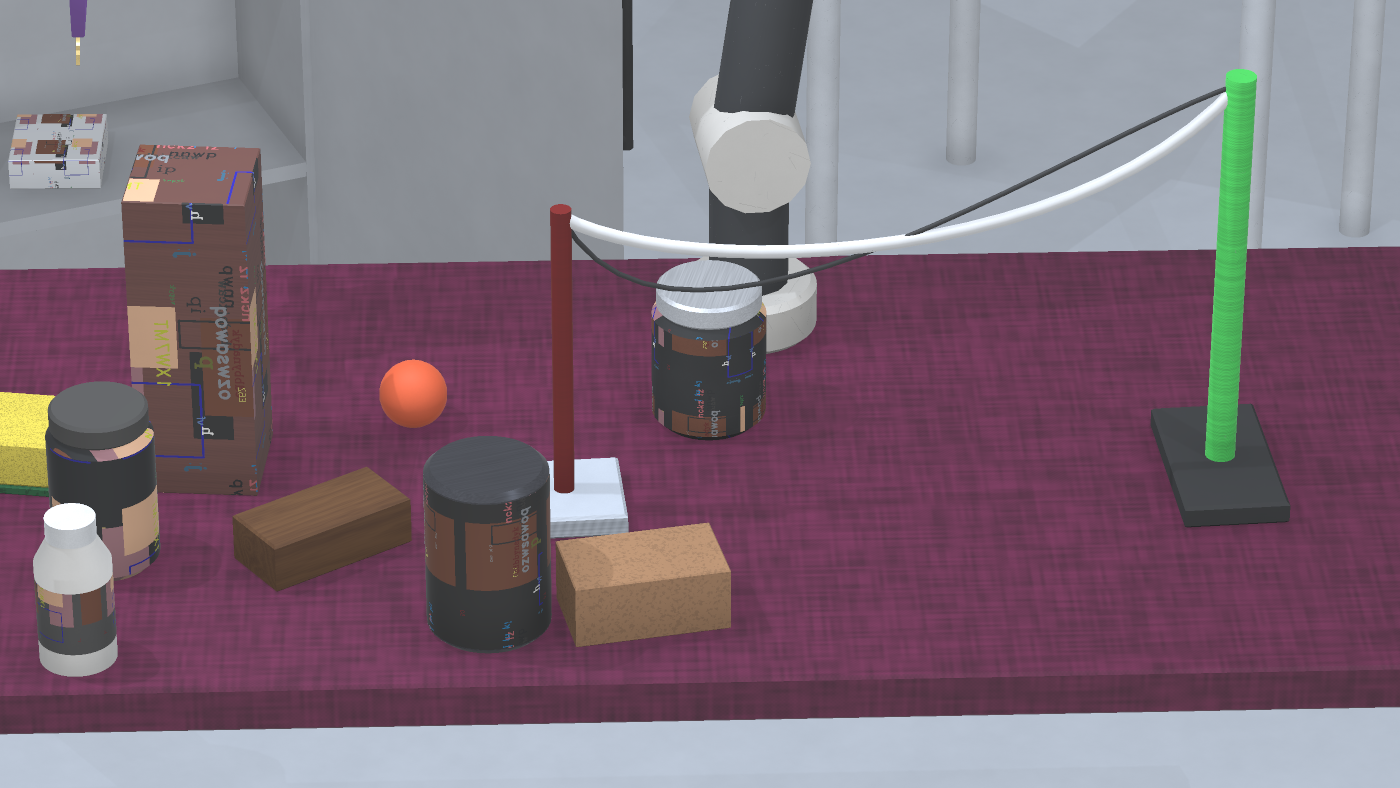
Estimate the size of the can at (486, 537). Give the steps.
Physical size ≈ 12.7 cm
Edge pixels: (485, 436), (489, 652)
Size in the image = sqrt((489 - 485)^2 + (652 - 436)^2) = 216 px
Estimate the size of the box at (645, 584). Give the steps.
Physical size ≈ 10.6 cm
Edge pixels: (556, 595), (730, 574)
Size in the image = sqrt((730 - 556)^2 + (595 - 574)^2) = 175 px
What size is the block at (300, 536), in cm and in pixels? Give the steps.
Physical size ≈ 10.9 cm
Edge pixels: (238, 559), (407, 497)
Size in the image = sqrt((407 - 238)^2 + (559 - 497)^2) = 180 px
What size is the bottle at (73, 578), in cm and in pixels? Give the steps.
Physical size ≈ 10.4 cm
Edge pixels: (69, 503), (79, 676)
Size in the image = sqrt((79 - 69)^2 + (676 - 503)^2) = 173 px
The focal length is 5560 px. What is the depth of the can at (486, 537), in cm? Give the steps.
Depth = focal length * physical size / size in the image = 5560 * 12.7 / 216 = 326.9 cm
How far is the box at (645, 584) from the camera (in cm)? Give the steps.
Depth = focal length * physical size / size in the image = 5560 * 10.6 / 175 = 336.8 cm
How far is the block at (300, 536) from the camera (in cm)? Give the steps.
Depth = focal length * physical size / size in the image = 5560 * 10.9 / 180 = 336.7 cm
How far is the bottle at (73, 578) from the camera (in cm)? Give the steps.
Depth = focal length * physical size / size in the image = 5560 * 10.4 / 173 = 334.2 cm
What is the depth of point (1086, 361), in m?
3.574
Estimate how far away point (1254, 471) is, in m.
3.427
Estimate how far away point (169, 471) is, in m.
3.423
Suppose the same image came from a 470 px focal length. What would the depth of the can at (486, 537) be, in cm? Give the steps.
Depth = focal length * physical size / size in the image = 470 * 12.7 / 216 = 27.6 cm
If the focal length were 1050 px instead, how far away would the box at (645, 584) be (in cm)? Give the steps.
Depth = focal length * physical size / size in the image = 1050 * 10.6 / 175 = 63.6 cm
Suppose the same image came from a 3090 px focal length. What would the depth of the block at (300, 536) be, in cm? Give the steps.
Depth = focal length * physical size / size in the image = 3090 * 10.9 / 180 = 187.1 cm
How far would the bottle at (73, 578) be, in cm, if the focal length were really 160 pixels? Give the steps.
Depth = focal length * physical size / size in the image = 160 * 10.4 / 173 = 9.6 cm
